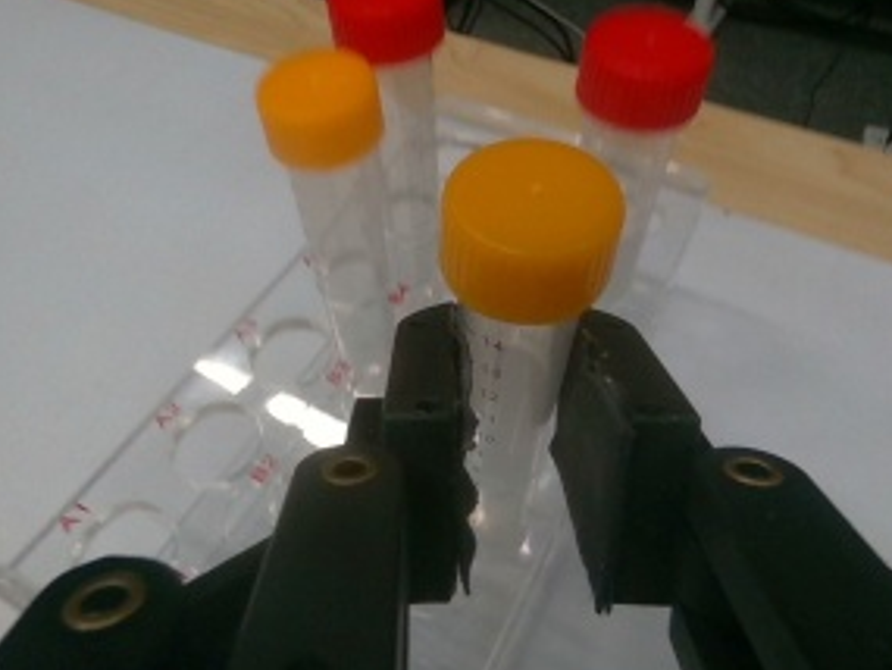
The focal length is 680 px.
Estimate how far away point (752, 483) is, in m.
0.069
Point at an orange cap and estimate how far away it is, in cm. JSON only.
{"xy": [533, 198], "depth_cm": 6.2}
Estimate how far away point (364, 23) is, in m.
0.118
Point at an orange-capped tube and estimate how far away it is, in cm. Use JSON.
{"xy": [317, 95], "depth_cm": 11.2}
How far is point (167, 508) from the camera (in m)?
0.122
